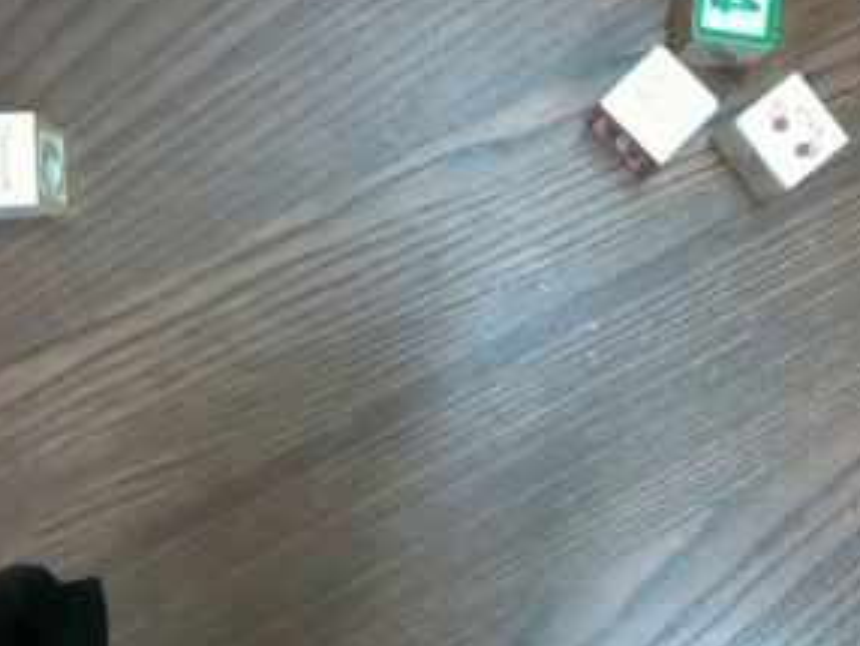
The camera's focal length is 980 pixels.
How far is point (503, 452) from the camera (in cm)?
34.8
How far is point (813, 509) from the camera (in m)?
0.36
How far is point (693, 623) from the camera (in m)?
0.35
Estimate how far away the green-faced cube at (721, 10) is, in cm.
33.6
